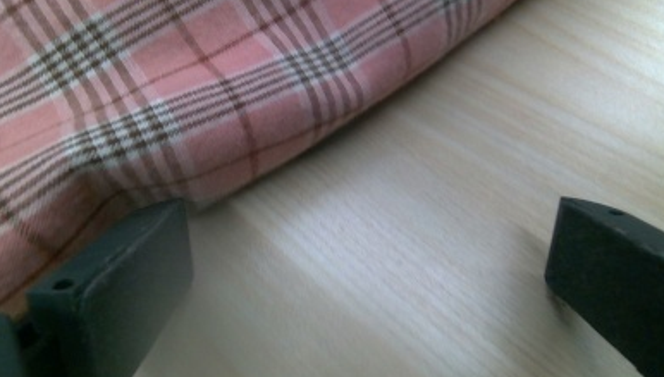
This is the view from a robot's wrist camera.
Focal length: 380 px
Prompt: What is the depth value of the spot at pixel (575, 295)? [mm] Roughly is fine. Leave out the unit.
Response: 78

Prompt: When you look at this picture and think about how far things are from the camera, which would you say is nearer, the spot at pixel (647, 166) or the spot at pixel (336, 357)?
Response: spot at pixel (336, 357)

Prompt: Find the distance between the spot at pixel (295, 248) and the camera. [mm] Roughly is fine. Leave out the unit.
Response: 105

Prompt: how far away is the spot at pixel (363, 45) from the camera in this shot
[mm] Roughly is fine. Leave out the unit.
Response: 110

Prompt: Report the depth value at the spot at pixel (408, 11). [mm] Roughly is fine. Leave out the unit.
Response: 111

Prompt: If you stretched a string from the spot at pixel (647, 166) straight to the spot at pixel (575, 295), how long would it be? [mm] Roughly is fine. Leave out the unit.
Response: 66

Prompt: Tell me the distance from the viewpoint to the spot at pixel (525, 358). [mm] Roughly is fine. Leave out the unit.
Response: 92

